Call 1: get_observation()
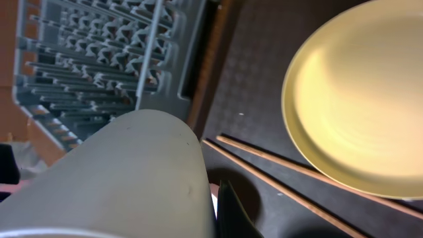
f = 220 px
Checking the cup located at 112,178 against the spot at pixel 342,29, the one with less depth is the cup located at 112,178.
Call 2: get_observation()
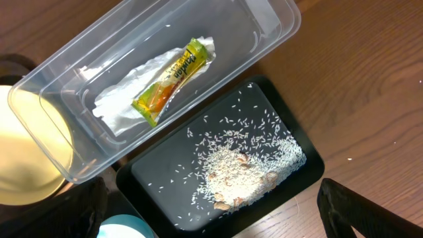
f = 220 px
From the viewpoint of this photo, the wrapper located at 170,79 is 0.30 m away.
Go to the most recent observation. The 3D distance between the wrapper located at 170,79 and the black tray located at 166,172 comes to 0.15 m.
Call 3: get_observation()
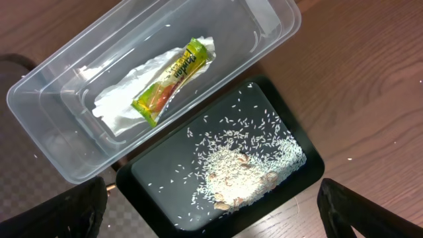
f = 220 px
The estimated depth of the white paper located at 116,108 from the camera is 0.31 m.
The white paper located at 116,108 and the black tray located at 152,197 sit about 0.16 m from each other.
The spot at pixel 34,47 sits 0.32 m from the camera.
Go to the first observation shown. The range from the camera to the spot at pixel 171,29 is 0.28 m.
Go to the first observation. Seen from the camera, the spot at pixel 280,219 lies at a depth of 0.27 m.
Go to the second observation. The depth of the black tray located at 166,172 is 0.35 m.
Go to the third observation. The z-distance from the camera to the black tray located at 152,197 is 0.36 m.
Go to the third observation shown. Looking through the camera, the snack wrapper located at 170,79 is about 0.30 m away.
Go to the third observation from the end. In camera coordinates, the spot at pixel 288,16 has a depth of 0.26 m.
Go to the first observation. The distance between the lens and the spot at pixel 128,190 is 0.06 m.
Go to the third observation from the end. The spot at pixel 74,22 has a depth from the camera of 0.52 m.
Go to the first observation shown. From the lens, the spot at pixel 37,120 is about 0.47 m away.
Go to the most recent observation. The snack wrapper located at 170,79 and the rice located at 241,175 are 0.19 m apart.
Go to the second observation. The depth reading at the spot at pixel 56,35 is 0.32 m.
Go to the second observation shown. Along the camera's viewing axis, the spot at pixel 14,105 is 0.33 m out.
